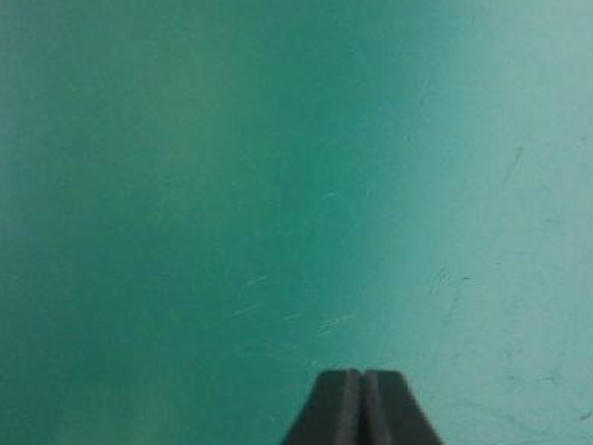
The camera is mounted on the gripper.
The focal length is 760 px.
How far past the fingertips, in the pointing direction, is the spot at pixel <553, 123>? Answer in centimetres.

33.0 cm

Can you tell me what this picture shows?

A dark gripper at the bottom edge is in front of a plain teal-green surface with light scratches and scuff marks, brighter toward the right.

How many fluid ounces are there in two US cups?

Two US cups make 16 US fluid ounces.

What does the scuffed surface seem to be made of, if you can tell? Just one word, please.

Unclear

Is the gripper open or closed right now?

Closed, or very nearly so

